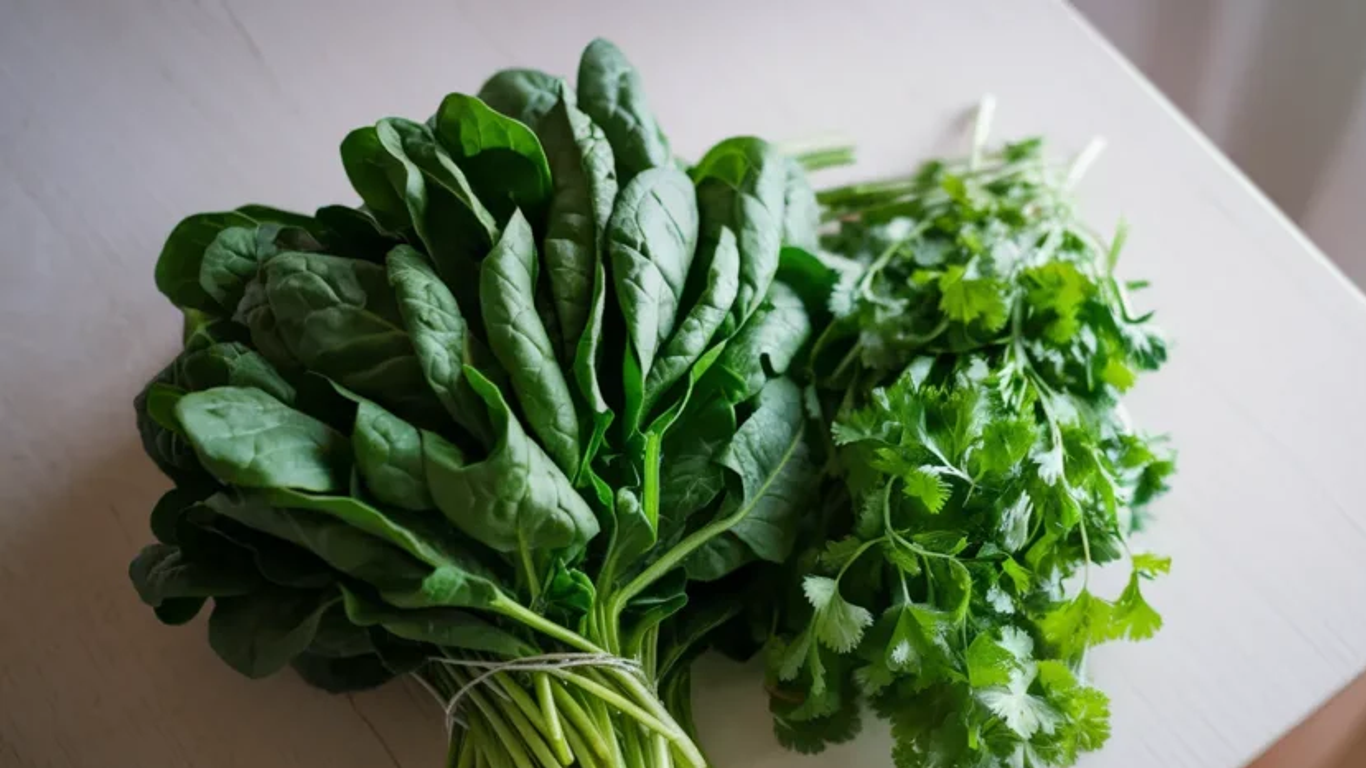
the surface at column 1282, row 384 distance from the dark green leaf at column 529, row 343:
333 mm
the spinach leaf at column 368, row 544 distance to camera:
461 mm
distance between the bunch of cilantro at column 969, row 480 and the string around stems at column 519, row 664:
167 mm
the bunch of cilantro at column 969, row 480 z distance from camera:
525 mm
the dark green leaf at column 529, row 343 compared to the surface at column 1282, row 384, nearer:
the dark green leaf at column 529, row 343
